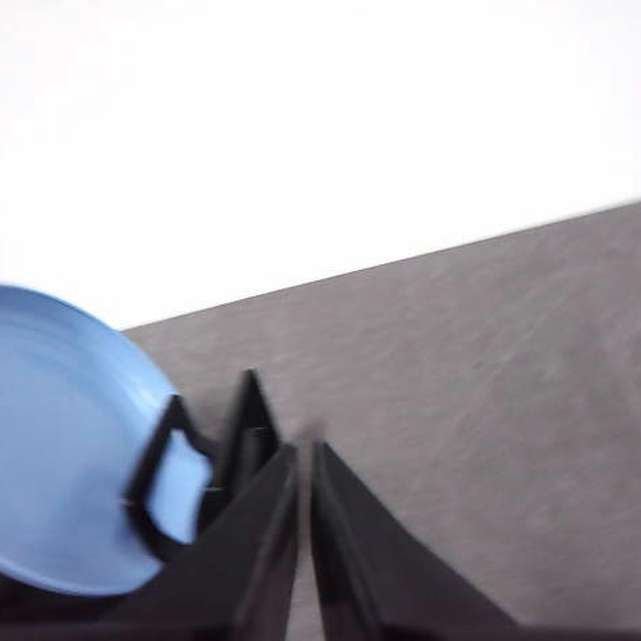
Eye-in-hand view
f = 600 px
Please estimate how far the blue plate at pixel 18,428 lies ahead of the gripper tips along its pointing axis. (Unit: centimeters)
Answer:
I'd say 19.4 cm.
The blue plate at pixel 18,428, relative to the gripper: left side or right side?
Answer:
Looks like left.
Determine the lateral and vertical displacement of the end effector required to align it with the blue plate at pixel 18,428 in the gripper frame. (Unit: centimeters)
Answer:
Shift 16.2 cm to the left and 11.0 cm down.
